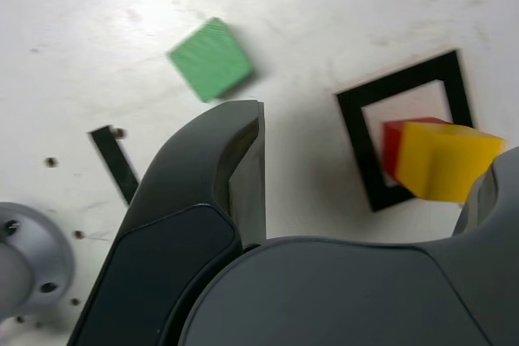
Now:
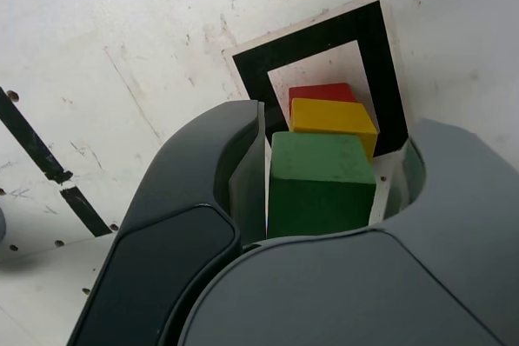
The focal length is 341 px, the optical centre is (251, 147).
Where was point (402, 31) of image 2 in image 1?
[476, 73]
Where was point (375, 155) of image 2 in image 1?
hidden
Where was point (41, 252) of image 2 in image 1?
hidden
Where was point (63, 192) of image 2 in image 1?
hidden
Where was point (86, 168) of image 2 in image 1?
hidden
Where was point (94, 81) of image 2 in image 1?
hidden
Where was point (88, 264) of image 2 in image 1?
hidden
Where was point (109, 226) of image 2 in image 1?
hidden
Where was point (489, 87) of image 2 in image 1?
out of view
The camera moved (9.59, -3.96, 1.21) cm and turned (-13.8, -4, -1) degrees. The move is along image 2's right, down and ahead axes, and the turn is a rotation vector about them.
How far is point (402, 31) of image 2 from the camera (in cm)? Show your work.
Same point in image 1: (476, 73)
Lens distortion: small
With the camera's turn undone = (476, 73) rotated by (13.8, 4, 1) degrees = (537, -22)
Shift in x = 537 - 402 = 135 px
Pixels from centre = 537 - 251 = 286 px
Depth = (focal length × move right - pixels from centre × move ahead) / shift = (341 × 9.59 - 286 × 1.21) / 135 = (3270.19 - 346.06) / 135 = 2924.13 / 135 = 21.7 cm
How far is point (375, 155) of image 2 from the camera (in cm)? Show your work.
Same point in image 1: hidden, so can't triangulate
Depth ≈ 25.5 cm
